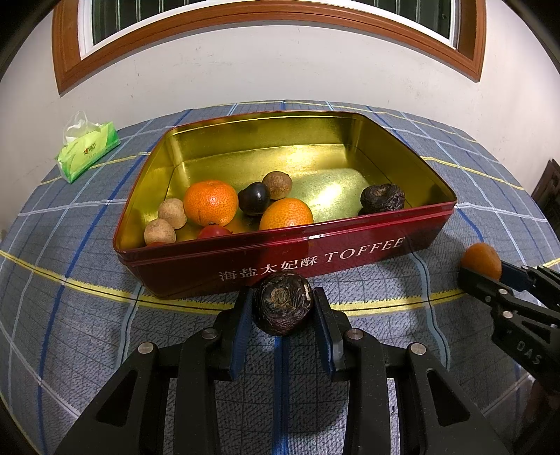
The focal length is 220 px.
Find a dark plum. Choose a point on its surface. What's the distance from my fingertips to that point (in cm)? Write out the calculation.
Where the fingertips would meet: pixel (281, 292), depth ~ 13.1 cm
Dark plum: pixel (254, 198), depth ~ 15.9 cm
Ahead = object depth - fingertip depth = 15.9 - 13.1 = 2.8 cm
Right of the fingertips ~ -2.0 cm
Down from the fingertips ~ -6.4 cm
Straight-line distance = sqrt(ahead**2 + right**2 + down**2) = sqrt(2.8**2 + (-2.0)**2 + (-6.4)**2) = 7.3 cm
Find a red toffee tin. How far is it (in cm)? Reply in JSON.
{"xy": [350, 254], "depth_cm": 12.7}
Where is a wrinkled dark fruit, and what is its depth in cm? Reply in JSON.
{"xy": [382, 198], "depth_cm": 15.8}
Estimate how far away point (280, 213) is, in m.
0.133
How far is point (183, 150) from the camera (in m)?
0.218
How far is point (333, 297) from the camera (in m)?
0.129
